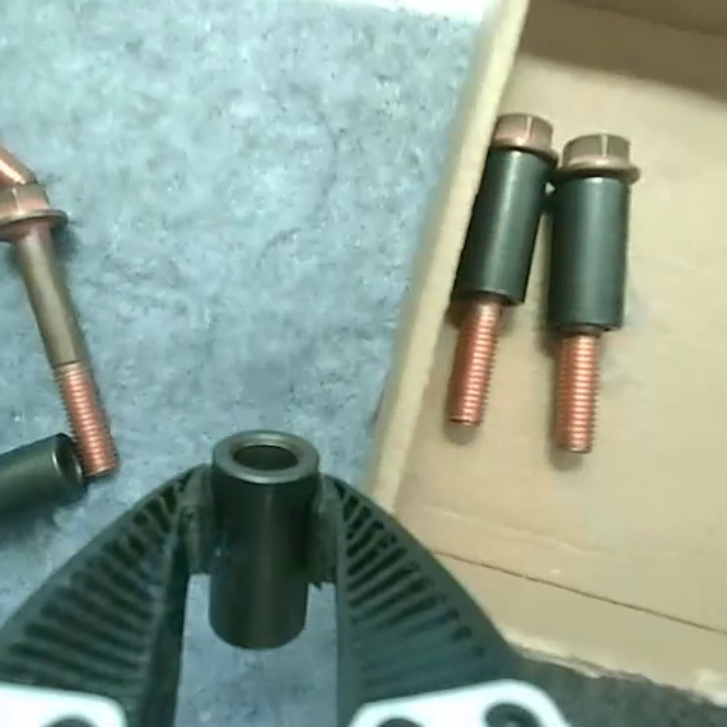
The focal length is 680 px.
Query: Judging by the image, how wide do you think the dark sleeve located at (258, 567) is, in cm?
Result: 1.8 centimetres
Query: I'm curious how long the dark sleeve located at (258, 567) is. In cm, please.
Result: 3.8 centimetres
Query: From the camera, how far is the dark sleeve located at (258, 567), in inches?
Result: 4.4 inches
